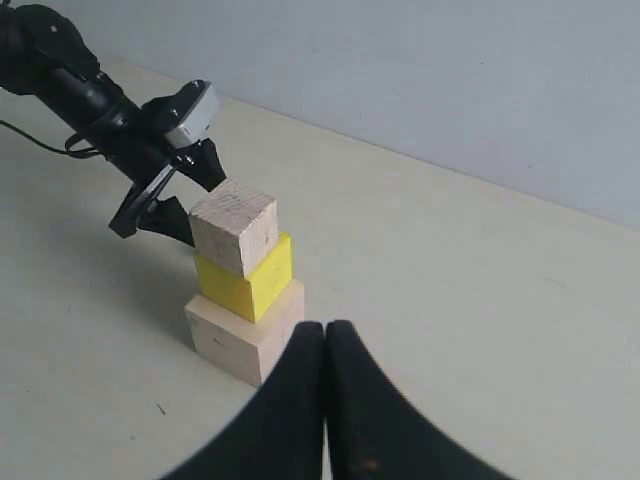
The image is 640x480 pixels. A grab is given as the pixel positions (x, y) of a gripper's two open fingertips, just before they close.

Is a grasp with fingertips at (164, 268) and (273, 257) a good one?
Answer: No

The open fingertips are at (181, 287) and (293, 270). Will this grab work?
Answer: No

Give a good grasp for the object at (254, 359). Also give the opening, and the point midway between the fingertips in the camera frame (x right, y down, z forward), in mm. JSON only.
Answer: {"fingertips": [[179, 242], [289, 225]], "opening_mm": 90, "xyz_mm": [-68, 10, 403]}

